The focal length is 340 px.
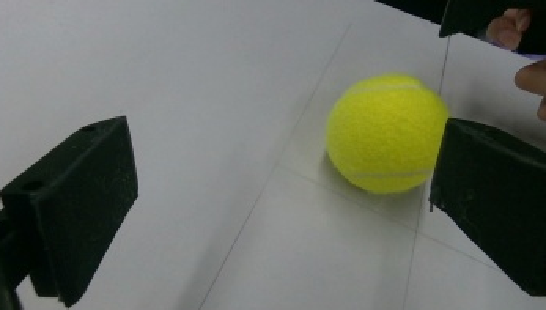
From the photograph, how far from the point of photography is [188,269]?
163 mm

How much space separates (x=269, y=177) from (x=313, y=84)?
0.10 meters

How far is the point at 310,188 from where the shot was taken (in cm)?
20.7

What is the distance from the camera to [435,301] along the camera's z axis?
7.07 inches

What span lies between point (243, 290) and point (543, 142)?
270mm

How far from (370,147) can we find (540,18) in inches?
4.98

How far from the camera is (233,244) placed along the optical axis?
175 mm

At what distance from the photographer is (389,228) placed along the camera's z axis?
0.20m

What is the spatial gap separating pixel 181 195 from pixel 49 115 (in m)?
0.10

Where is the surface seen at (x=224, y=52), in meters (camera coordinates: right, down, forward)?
(-0.038, -0.080, 0.267)

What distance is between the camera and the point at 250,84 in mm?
251

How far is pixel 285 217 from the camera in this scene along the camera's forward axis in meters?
0.19

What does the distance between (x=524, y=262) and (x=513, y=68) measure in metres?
0.34

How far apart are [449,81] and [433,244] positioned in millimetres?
167

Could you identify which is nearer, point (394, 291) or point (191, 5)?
point (394, 291)

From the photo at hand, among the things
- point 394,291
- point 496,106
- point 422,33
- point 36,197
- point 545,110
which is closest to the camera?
point 36,197

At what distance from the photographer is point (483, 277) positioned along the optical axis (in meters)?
0.19

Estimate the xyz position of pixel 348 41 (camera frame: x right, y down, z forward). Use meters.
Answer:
(0.067, -0.101, 0.310)

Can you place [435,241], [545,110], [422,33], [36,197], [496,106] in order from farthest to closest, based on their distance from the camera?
[422,33] > [496,106] > [545,110] > [435,241] > [36,197]

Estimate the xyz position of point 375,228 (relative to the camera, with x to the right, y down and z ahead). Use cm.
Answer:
(5.9, 4.3, 19.9)

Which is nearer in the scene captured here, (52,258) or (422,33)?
(52,258)

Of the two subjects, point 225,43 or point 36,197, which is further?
point 225,43

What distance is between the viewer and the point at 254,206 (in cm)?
19.1
